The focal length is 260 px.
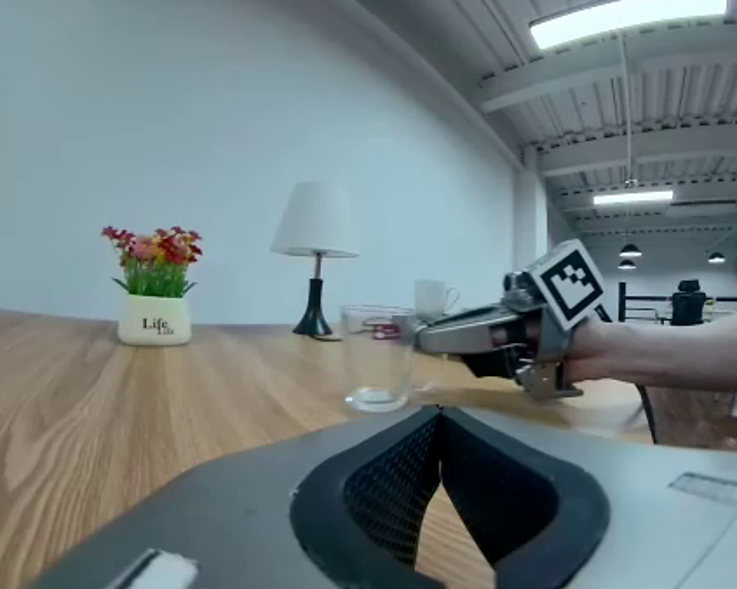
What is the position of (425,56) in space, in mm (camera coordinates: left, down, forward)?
(-370, -1878, 1560)

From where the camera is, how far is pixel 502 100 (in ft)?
6.009

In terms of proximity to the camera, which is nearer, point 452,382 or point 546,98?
point 452,382

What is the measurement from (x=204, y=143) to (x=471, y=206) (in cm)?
200.8

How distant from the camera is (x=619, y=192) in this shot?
2557mm

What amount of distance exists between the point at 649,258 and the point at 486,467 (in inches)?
206.73

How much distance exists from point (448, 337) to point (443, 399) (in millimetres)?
87

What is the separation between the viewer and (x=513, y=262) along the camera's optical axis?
275.1 cm

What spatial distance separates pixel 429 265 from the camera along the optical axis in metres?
1.835

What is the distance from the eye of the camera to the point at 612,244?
10.593 feet

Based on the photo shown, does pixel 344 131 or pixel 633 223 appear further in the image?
pixel 633 223

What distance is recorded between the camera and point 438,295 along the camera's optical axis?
555mm

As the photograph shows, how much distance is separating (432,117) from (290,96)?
1195 millimetres

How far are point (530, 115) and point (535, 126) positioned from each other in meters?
0.219

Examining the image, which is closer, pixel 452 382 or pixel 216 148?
pixel 452 382

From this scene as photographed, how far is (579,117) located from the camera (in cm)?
194.2

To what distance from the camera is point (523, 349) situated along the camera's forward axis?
0.235 metres

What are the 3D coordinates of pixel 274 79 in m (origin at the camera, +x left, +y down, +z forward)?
(0.522, -1.045, 1.067)

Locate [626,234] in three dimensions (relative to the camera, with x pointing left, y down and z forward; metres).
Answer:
(-4.295, -0.932, 3.040)

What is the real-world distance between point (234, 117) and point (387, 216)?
38.95 inches

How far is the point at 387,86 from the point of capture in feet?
4.879

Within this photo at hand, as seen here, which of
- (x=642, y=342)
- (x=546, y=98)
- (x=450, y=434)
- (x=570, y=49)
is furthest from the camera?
(x=546, y=98)

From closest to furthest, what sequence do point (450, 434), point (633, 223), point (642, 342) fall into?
point (450, 434), point (642, 342), point (633, 223)
